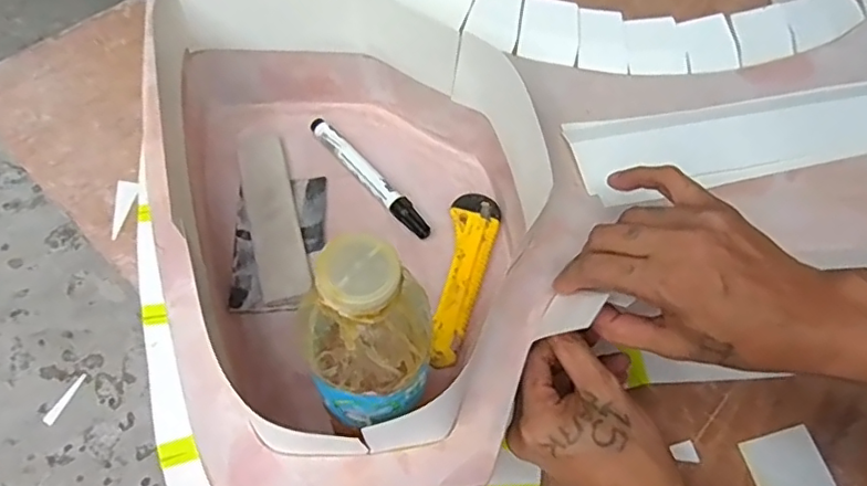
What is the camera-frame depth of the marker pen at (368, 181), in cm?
50.0
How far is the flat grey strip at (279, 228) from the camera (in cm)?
48.1
